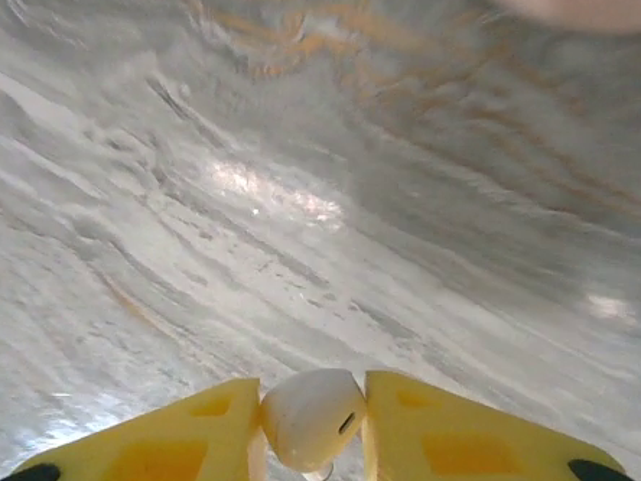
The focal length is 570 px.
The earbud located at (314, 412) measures 0.6 in across.
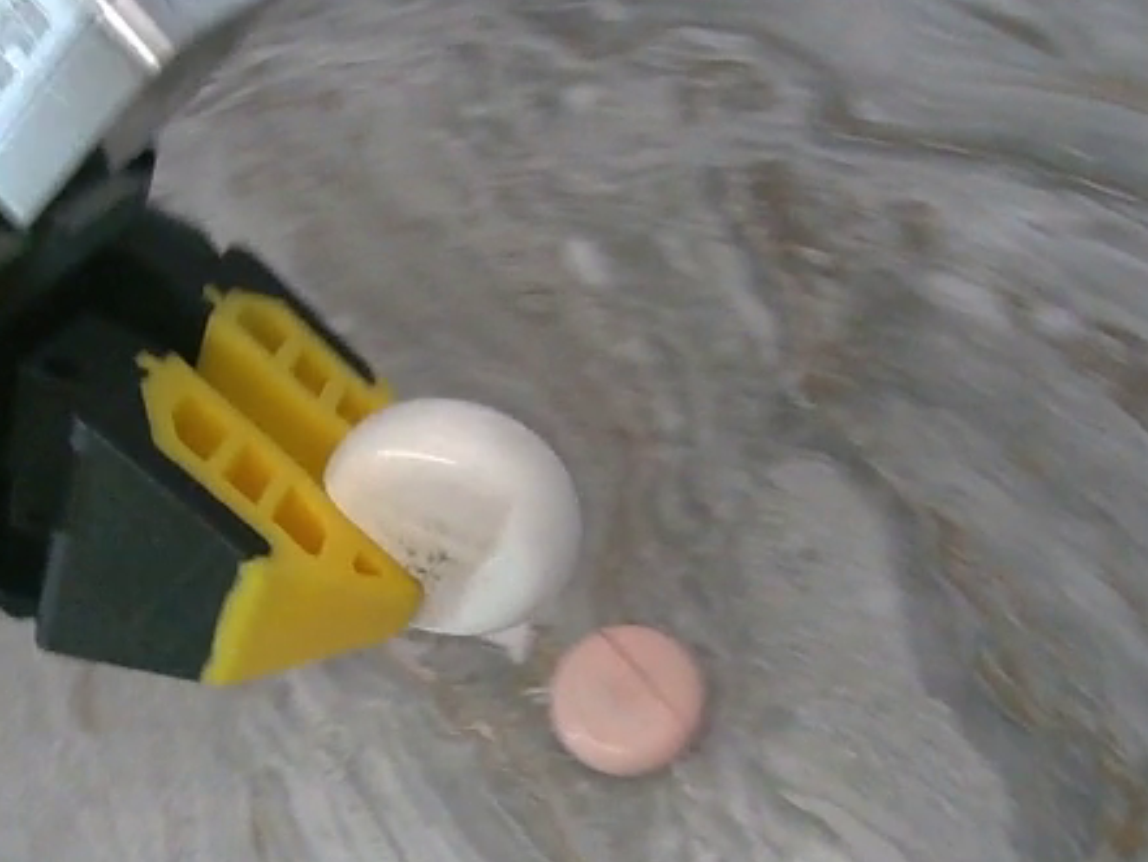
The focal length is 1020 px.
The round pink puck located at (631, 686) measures 1.9 in across.
